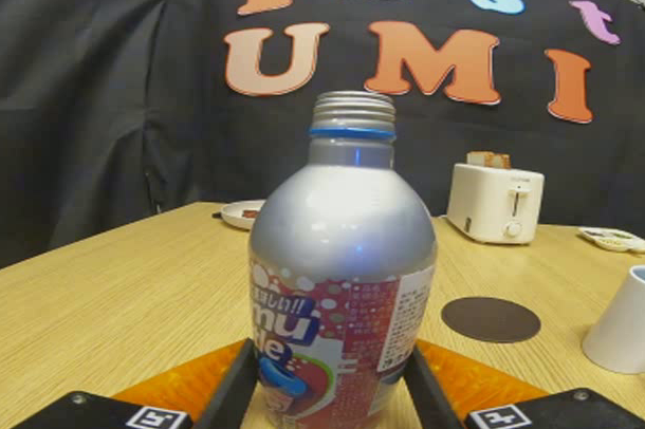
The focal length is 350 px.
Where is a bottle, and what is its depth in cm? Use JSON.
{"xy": [342, 232], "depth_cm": 10.5}
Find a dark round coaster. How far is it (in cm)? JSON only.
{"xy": [493, 319], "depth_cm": 26.4}
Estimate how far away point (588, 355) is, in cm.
19.0
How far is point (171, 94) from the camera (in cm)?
83.9
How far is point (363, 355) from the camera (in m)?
0.116
